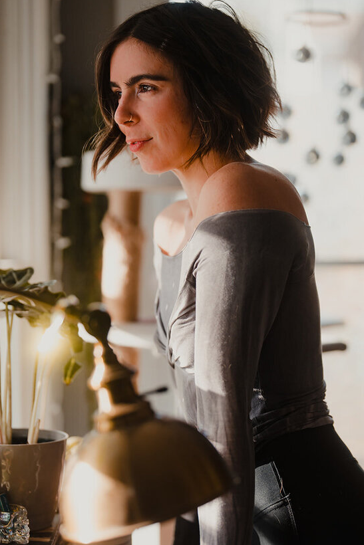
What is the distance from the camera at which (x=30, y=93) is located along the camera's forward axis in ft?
7.52

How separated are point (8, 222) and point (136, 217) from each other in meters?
0.39

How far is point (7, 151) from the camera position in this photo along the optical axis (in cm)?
228

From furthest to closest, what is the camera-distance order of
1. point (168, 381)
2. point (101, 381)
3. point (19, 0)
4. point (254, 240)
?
point (168, 381)
point (19, 0)
point (254, 240)
point (101, 381)

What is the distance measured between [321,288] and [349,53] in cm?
87

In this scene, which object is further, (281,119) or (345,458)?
(281,119)

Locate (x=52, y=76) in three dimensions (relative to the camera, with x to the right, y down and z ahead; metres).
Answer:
(-0.42, -0.63, 2.46)

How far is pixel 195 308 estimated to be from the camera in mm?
961

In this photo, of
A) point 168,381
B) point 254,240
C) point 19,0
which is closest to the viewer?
point 254,240

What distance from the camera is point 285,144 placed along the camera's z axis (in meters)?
2.75

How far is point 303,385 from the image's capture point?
3.34 feet

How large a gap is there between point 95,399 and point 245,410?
175cm

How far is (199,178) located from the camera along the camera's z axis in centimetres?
116

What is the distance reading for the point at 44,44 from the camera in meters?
2.36

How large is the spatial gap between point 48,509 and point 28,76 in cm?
146

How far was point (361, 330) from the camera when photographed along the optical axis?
9.25ft

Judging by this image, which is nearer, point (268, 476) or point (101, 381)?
point (101, 381)

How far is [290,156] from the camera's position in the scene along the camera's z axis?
279 centimetres

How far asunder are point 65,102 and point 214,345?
185 cm

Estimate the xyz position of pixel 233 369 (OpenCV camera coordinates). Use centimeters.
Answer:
(6, 11, 87)

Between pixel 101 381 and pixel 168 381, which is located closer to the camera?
pixel 101 381

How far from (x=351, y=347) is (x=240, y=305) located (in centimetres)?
203

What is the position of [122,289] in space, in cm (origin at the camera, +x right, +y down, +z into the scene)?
(-17, 5, 217)
